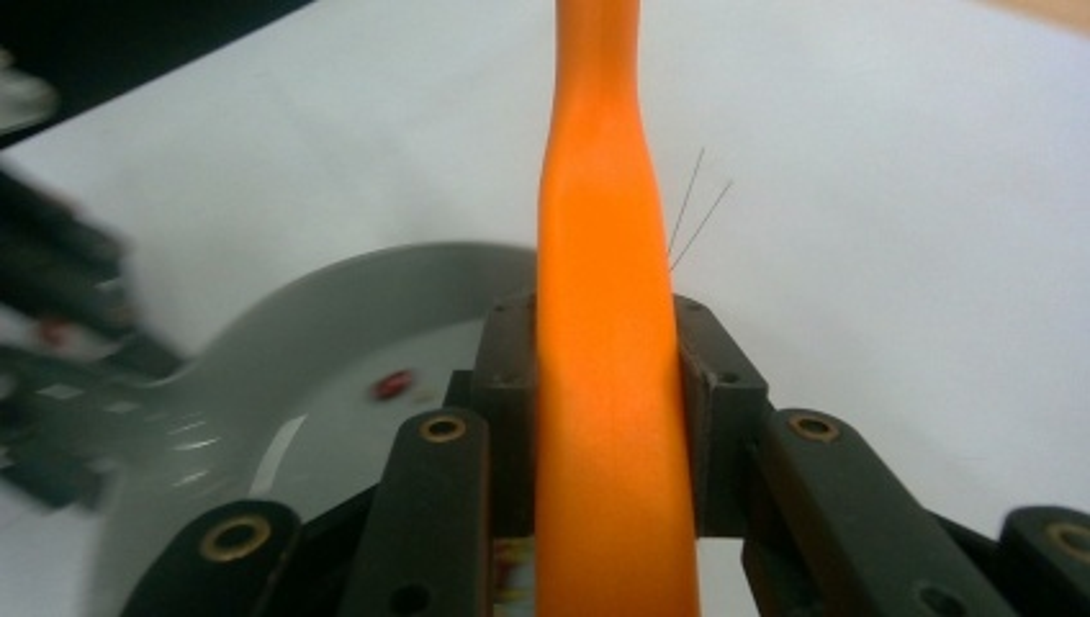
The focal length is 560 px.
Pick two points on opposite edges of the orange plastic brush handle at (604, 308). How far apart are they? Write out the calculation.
True span ≈ 2.2 cm
Opposite edges: (537, 310), (671, 307)
Span in the image = √((671 − 537)² + (310 − 307)²) = 134 px
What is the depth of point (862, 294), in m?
0.20
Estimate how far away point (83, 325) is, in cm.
16.9
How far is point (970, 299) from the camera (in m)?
0.19
